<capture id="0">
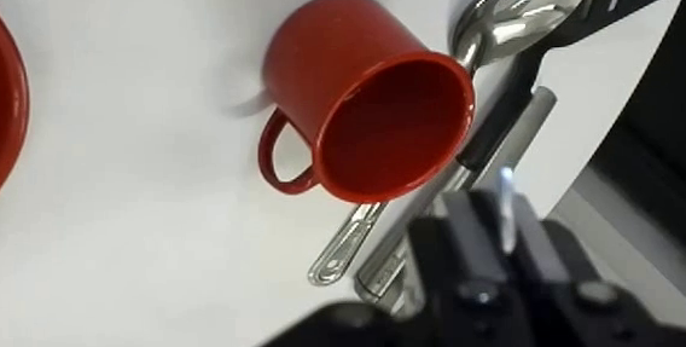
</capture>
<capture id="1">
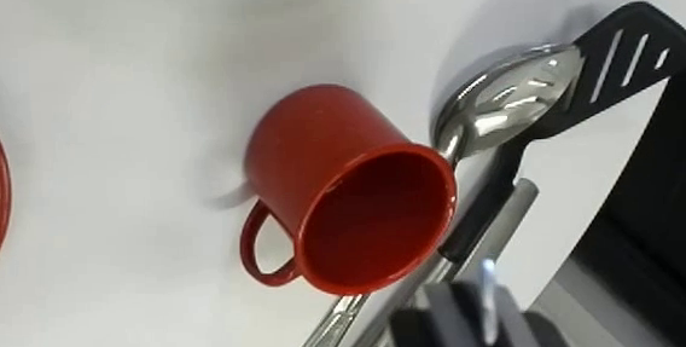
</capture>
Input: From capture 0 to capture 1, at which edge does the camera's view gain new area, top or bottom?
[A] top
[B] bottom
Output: [A]
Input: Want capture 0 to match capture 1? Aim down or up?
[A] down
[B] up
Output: [B]
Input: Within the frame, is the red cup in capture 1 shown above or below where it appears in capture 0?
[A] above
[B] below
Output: [B]
